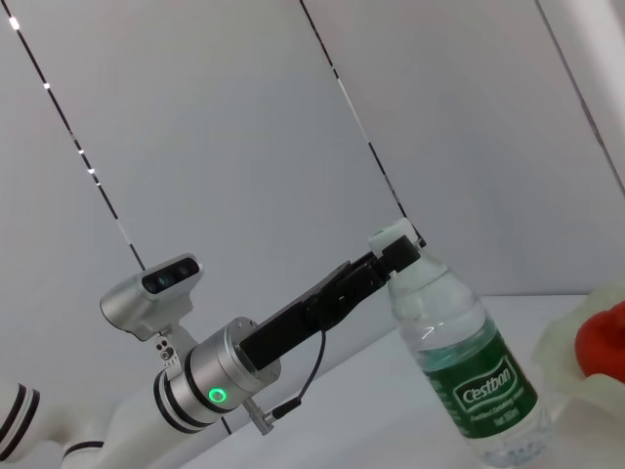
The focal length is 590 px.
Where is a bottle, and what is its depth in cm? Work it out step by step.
Location: (450, 334)
Edge pixels: (431, 382), (502, 338)
Apparent size = sqrt((502 - 431)**2 + (382 - 338)**2) = 84 px
True size ~ 5.6 cm
Depth = focal length * true size / apparent size = 590 * 5.6 / 84 = 39.3 cm
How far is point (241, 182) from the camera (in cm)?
87.9
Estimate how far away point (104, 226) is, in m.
0.823
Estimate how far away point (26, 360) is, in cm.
79.1
